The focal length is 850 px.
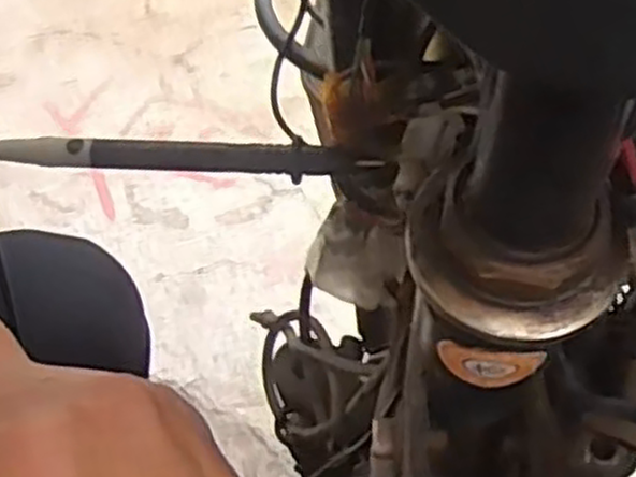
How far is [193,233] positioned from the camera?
120.4 centimetres

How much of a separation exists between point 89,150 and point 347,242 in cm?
13.1

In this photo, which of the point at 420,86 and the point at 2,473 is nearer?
the point at 2,473

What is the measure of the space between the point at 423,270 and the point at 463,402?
0.086 metres

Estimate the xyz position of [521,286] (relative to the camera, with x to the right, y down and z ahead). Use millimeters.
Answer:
(39, 9, 169)

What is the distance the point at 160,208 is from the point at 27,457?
3.541 feet

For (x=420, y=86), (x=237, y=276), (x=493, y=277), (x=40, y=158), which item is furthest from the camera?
(x=237, y=276)

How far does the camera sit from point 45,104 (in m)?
1.429

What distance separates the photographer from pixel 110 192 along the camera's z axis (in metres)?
1.257

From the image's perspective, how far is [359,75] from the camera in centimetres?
23.8

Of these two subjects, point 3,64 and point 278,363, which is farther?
point 3,64

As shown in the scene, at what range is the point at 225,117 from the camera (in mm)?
1372

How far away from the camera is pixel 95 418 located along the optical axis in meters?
0.193

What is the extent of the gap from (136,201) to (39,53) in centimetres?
46.5

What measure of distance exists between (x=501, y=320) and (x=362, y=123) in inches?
3.48

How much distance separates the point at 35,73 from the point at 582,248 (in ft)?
4.786

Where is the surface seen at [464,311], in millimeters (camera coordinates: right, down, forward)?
(30, 15, 179)

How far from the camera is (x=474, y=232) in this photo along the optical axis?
17.1 cm

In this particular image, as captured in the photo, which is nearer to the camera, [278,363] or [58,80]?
[278,363]

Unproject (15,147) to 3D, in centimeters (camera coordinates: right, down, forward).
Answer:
(-9.5, -2.9, 26.0)

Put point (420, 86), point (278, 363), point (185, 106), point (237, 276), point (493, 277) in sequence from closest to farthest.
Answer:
point (493, 277) → point (420, 86) → point (278, 363) → point (237, 276) → point (185, 106)

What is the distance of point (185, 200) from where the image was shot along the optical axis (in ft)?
4.075

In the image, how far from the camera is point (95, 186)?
4.135ft
